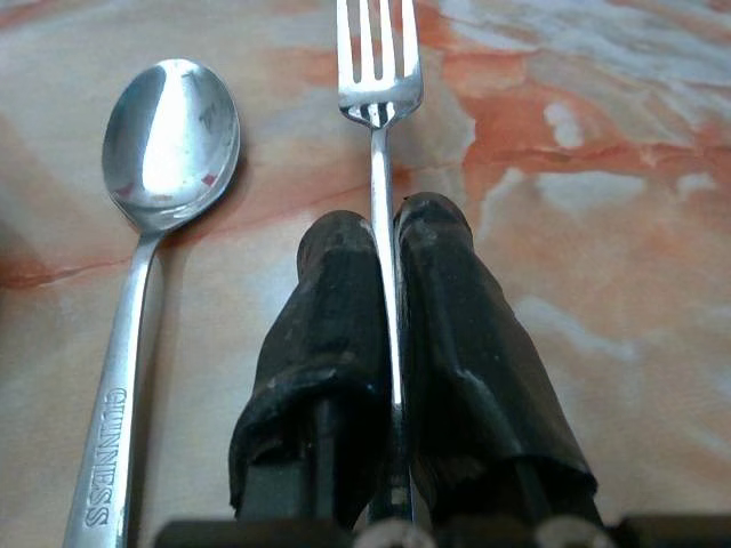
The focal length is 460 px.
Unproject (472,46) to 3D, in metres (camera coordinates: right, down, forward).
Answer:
(0.045, -0.093, 0.193)

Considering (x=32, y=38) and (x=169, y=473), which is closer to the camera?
(x=169, y=473)

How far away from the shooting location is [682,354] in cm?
11.0

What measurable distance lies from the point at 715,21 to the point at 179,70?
0.23 meters

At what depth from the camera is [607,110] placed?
6.63 inches

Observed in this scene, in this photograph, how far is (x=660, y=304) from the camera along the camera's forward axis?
11.9 centimetres

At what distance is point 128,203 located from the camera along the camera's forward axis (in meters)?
0.12

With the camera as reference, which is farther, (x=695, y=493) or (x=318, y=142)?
(x=318, y=142)

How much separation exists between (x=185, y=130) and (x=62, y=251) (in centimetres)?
4.8

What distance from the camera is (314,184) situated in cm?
13.9

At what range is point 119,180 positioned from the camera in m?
0.13

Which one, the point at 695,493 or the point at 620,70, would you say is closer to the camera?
the point at 695,493

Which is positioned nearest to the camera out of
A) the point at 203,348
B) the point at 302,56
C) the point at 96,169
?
the point at 203,348

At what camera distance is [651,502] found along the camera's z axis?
93 millimetres

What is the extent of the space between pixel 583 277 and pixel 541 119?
69mm

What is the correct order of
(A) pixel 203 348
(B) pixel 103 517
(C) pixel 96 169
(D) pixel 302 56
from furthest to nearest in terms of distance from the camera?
1. (D) pixel 302 56
2. (C) pixel 96 169
3. (A) pixel 203 348
4. (B) pixel 103 517

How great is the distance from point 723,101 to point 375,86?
0.448 ft

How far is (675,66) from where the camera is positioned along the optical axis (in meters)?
0.18

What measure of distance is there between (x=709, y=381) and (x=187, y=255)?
13.2 centimetres

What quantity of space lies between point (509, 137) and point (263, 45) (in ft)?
0.35

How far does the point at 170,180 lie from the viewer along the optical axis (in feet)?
0.40

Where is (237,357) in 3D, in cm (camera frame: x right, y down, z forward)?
(-2.9, 2.1, 10.5)

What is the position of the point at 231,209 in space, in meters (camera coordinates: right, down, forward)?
(-0.039, -0.017, 0.133)
